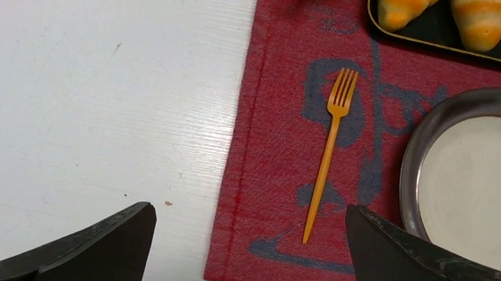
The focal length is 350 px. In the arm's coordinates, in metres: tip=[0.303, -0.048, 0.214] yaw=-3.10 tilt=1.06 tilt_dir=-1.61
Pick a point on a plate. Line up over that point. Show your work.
Plate: pixel (478, 180)
Spot straight below the gripper: (228, 222)
Gap right in the picture ≈ 0.256 m
Gap up in the picture ≈ 0.045 m
Picture right, in the arm's axes = (cos(yaw), sin(yaw)) = (cos(-3.10), sin(-3.10)) = (-0.999, -0.042)
Picture up, in the arm's axes = (-sin(yaw), cos(yaw)) = (0.042, -0.999)
Move = gap right · picture right + gap up · picture up = 0.256 · (-0.999, -0.042) + 0.045 · (0.042, -0.999) = (-0.254, -0.056) m
Target = tip + move = (0.303, -0.048) + (-0.254, -0.056) = (0.049, -0.104) m
Length of the move = √((-0.254)² + (-0.056)²) = 0.260 m
Lined up already (within 0.02 m)? 0.260 ≥ 0.02, so no
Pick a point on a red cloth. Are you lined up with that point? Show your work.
Red cloth: pixel (306, 37)
Spot straight below the gripper: (228, 222)
Gap right in the picture ≈ 0.077 m
Gap up in the picture ≈ 0.193 m
Picture right, in the arm's axes = (cos(yaw), sin(yaw)) = (cos(-3.10), sin(-3.10)) = (-0.999, -0.042)
Picture up, in the arm's axes = (-sin(yaw), cos(yaw)) = (0.042, -0.999)
Move = gap right · picture right + gap up · picture up = 0.077 · (-0.999, -0.042) + 0.193 · (0.042, -0.999) = (-0.069, -0.196) m
Target = tip + move = (0.303, -0.048) + (-0.069, -0.196) = (0.234, -0.244) m
Length of the move = √((-0.069)² + (-0.196)²) = 0.208 m
Lined up (within 0.02 m)? 0.208 ≥ 0.02, so no
